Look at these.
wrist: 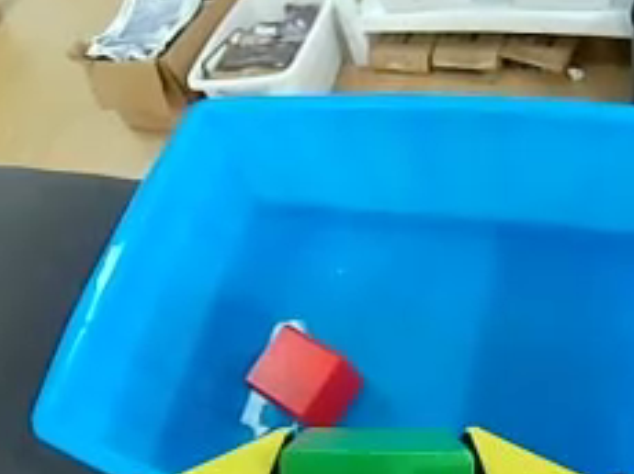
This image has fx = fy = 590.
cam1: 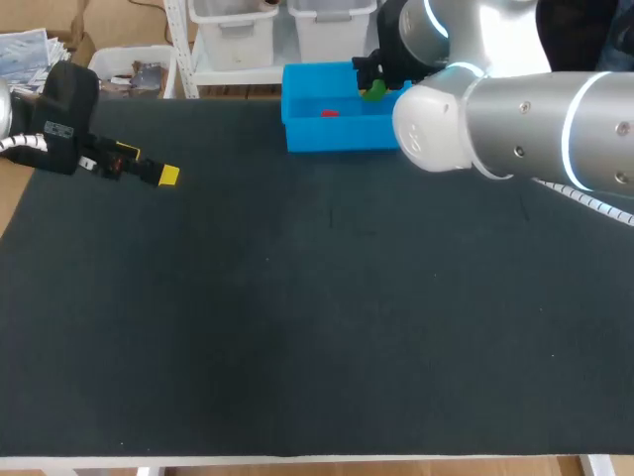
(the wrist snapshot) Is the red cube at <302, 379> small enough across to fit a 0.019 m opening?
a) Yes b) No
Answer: b
